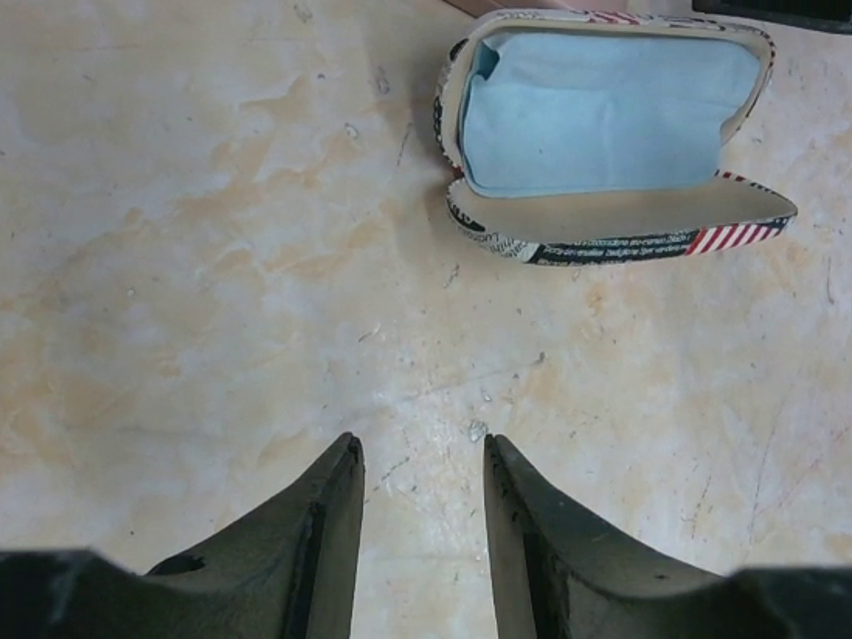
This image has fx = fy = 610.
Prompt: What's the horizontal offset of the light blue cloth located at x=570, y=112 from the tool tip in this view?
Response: Right: 6.1 centimetres.

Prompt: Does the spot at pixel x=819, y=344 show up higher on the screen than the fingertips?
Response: Yes.

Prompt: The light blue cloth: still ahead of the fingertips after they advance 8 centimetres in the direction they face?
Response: Yes.

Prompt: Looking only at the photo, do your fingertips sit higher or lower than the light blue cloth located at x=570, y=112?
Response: Lower.

